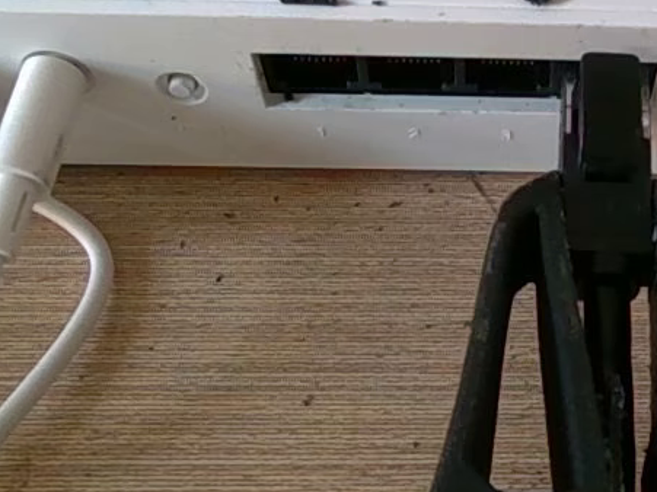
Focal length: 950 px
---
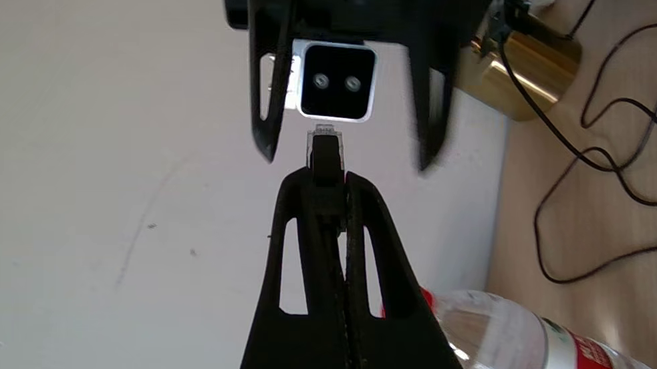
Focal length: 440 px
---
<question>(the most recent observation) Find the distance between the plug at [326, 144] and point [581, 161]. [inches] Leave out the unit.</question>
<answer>17.6</answer>
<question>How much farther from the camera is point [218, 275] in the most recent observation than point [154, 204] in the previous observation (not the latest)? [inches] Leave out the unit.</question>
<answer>9.9</answer>
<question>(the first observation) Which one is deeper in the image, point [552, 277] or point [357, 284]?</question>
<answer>point [357, 284]</answer>
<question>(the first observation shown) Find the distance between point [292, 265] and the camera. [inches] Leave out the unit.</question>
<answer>5.7</answer>
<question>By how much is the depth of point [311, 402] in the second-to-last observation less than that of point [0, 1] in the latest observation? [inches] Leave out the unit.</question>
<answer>11.6</answer>
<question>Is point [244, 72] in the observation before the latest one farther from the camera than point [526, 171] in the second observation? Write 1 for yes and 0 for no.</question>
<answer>0</answer>
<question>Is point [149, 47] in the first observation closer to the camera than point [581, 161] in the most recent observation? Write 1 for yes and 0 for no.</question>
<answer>1</answer>
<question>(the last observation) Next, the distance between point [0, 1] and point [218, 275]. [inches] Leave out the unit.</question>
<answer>14.3</answer>
